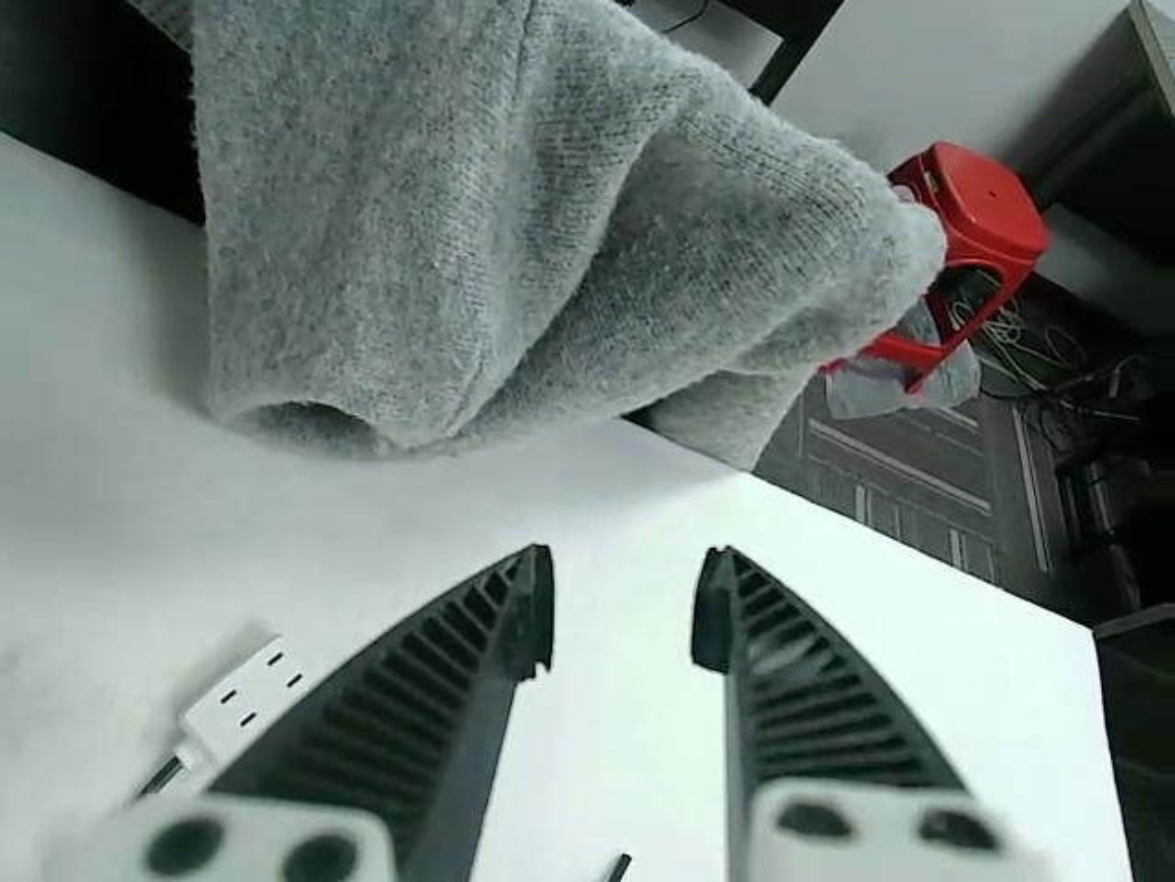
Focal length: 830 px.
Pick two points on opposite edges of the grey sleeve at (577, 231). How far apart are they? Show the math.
Physical size ≈ 26.0 cm
Opposite edges: (206, 219), (944, 244)
Size in pixels = √((944 - 206)² + (244 - 219)²) = 738 px
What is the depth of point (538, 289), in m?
0.281
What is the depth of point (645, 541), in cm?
47.2
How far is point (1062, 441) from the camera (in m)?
1.845
